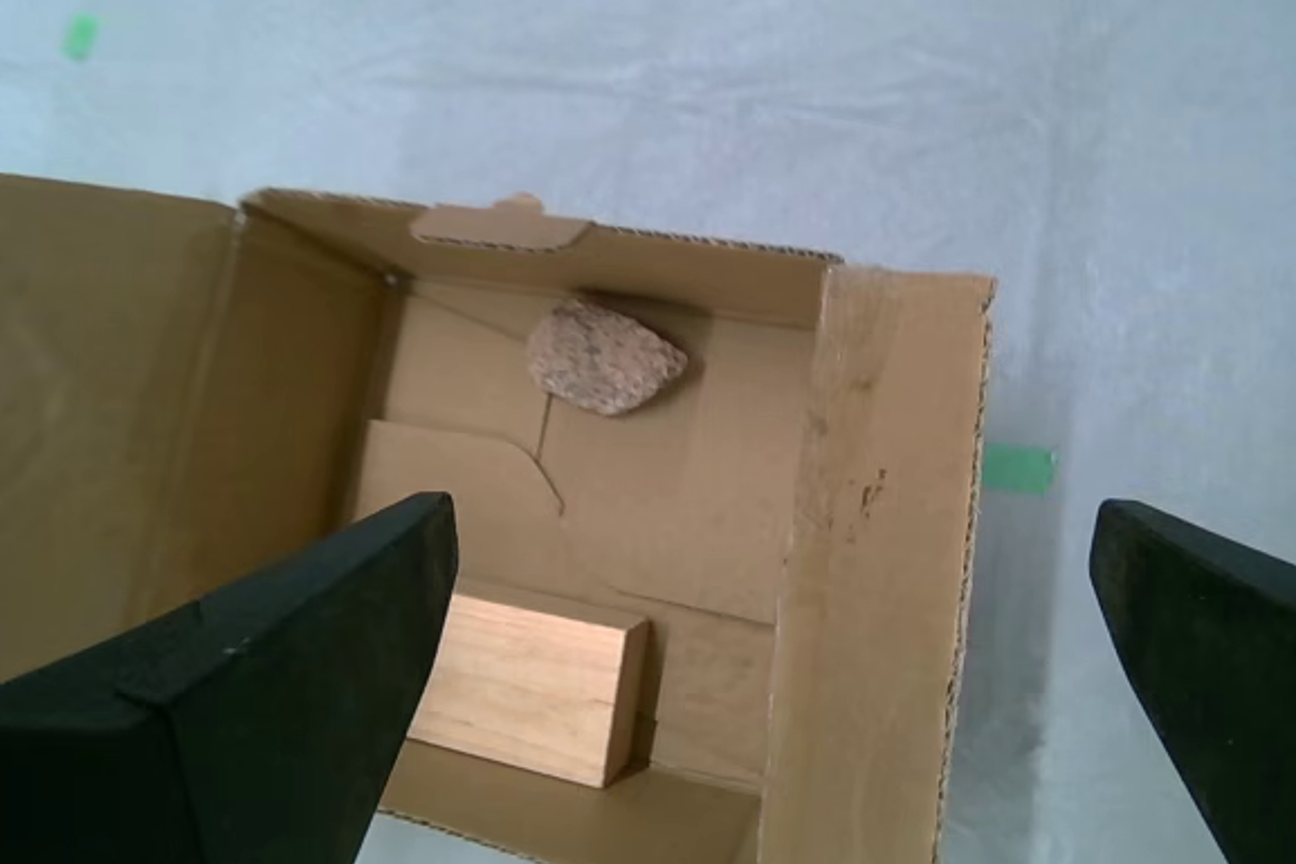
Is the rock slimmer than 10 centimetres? Yes
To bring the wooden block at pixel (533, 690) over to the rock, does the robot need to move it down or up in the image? Up
